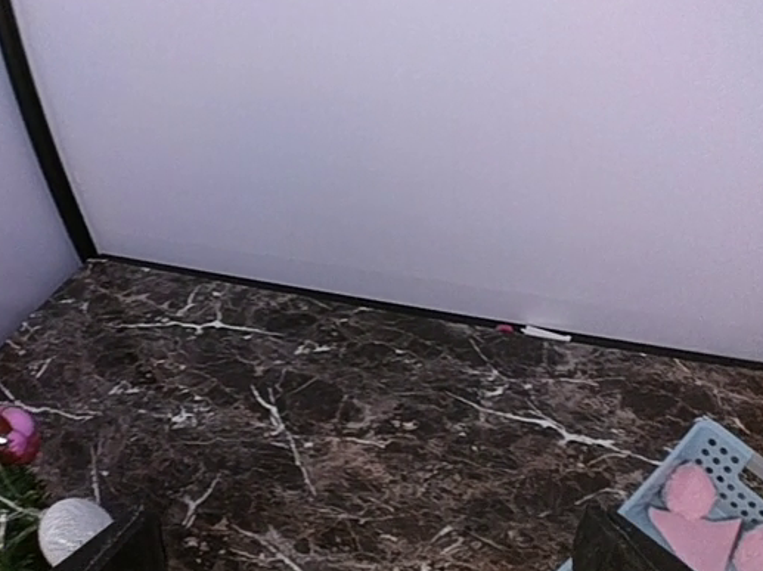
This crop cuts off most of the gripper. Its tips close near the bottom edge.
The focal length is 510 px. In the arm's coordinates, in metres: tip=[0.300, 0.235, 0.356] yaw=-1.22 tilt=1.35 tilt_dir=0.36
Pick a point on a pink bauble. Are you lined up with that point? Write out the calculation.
Pink bauble: pixel (686, 492)
Going straight down, the gripper lands: below the picture
Gap right in the picture ≈ 0.280 m
Gap up in the picture ≈ 0.142 m
Picture right, in the arm's axes = (cos(yaw), sin(yaw)) = (cos(-1.22), sin(-1.22)) = (0.344, -0.939)
Picture up, in the arm's axes = (-sin(yaw), cos(yaw)) = (0.939, 0.344)
Move = gap right × picture right + gap up × picture up = 0.280 × (0.344, -0.939) + 0.142 × (0.939, 0.344) = (0.230, -0.214) m
New position = tip + move = (0.300, 0.235) + (0.230, -0.214) = (0.530, 0.021) m
Length of the move = √(0.230² + (-0.214)²) = 0.314 m
Lined up (within 0.02 m)? 0.314 ≥ 0.02, so no
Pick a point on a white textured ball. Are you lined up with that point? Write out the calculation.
White textured ball: pixel (74, 521)
Going straight down, the gripper lands: below the picture
Gap right in the picture ≈ -0.179 m
Gap up in the picture ≈ 0.062 m
Picture right, in the arm's axes = (cos(yaw), sin(yaw)) = (cos(-1.22), sin(-1.22)) = (0.344, -0.939)
Picture up, in the arm's axes = (-sin(yaw), cos(yaw)) = (0.939, 0.344)
Move = gap right × picture right + gap up × picture up = -0.179 × (0.344, -0.939) + 0.062 × (0.939, 0.344) = (-0.003, 0.189) m
New position = tip + move = (0.300, 0.235) + (-0.003, 0.189) = (0.297, 0.424) m
Length of the move = √((-0.003)² + 0.189²) = 0.189 m
Lined up (within 0.02 m)? 0.189 ≥ 0.02, so no
